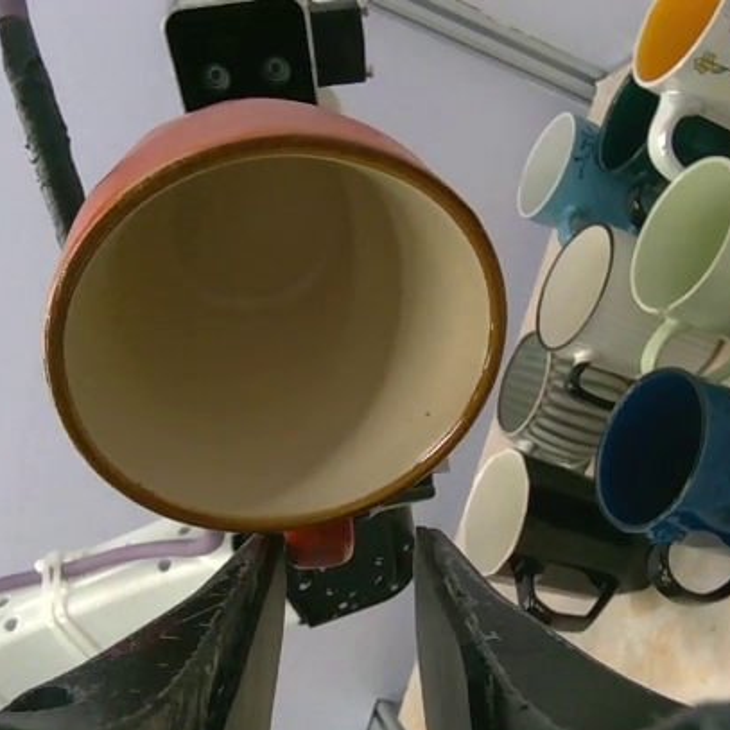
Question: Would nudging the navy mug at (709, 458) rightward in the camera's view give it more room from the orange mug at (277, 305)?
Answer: Yes

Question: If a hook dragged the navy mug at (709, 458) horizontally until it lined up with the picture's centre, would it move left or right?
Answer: Left

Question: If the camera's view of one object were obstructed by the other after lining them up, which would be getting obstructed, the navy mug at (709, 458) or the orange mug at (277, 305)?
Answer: The navy mug

